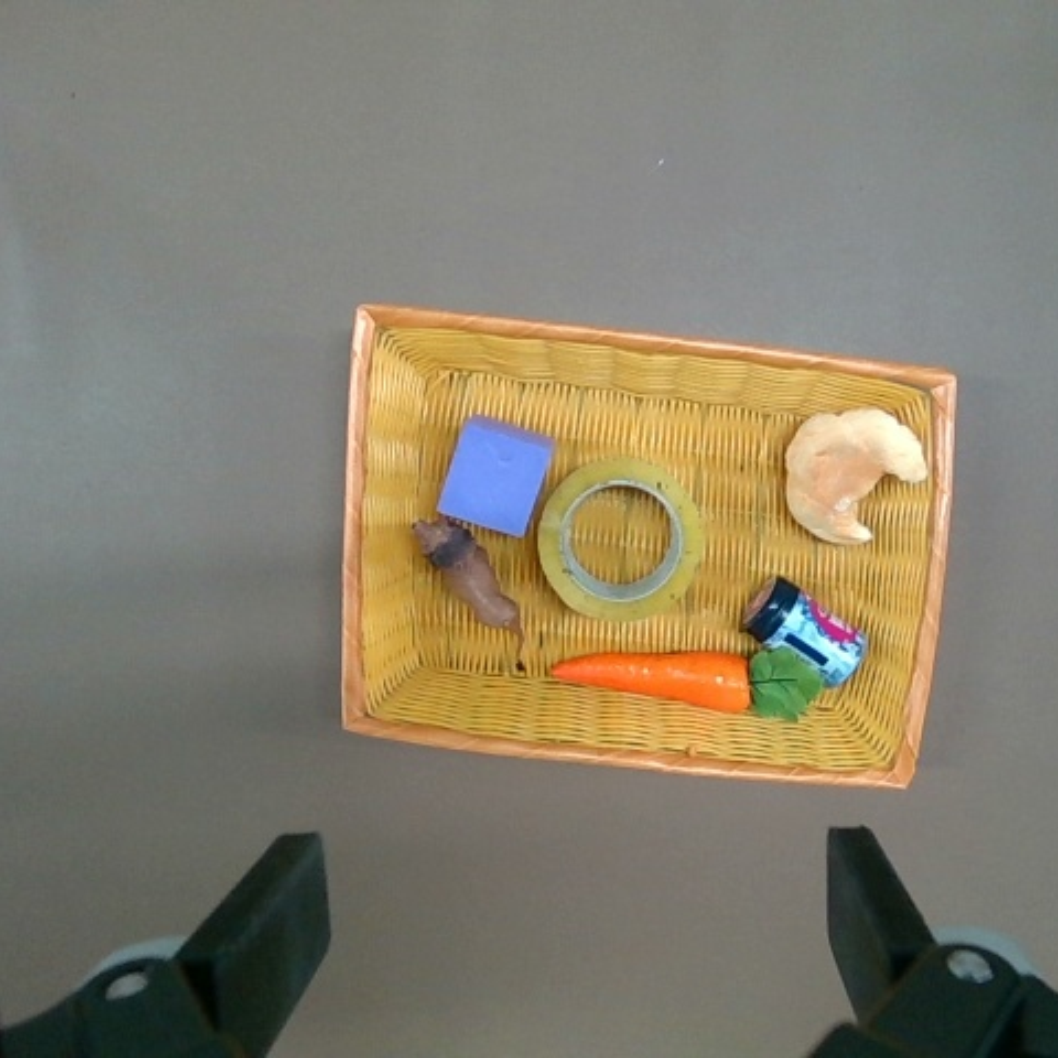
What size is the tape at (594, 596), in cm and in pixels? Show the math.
Physical span ≈ 11.3 cm
Opposite edges: (538, 540), (702, 540)
Span in pixels = 702 − 538 = 164 px
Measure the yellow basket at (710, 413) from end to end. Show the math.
Physical span ≈ 39.4 cm
Opposite edges: (347, 519), (941, 583)
Span in pixels = √((941 − 347)² + (583 − 519)²) = 597 px
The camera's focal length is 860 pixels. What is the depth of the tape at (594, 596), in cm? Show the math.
Distance from the camera = focal length × physical span ÷ span in pixels = 860 × 11.3 ÷ 164 = 59.3 cm
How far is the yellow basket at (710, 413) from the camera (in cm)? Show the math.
Distance from the camera = focal length × physical span ÷ span in pixels = 860 × 39.4 ÷ 597 = 56.8 cm
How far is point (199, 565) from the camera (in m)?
0.62
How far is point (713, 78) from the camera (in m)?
0.60
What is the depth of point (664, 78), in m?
0.59
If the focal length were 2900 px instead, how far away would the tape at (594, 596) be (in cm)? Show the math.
Distance from the camera = focal length × physical span ÷ span in pixels = 2900 × 11.3 ÷ 164 = 199.8 cm
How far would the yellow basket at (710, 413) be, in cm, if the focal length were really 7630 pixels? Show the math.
Distance from the camera = focal length × physical span ÷ span in pixels = 7630 × 39.4 ÷ 597 = 503.6 cm
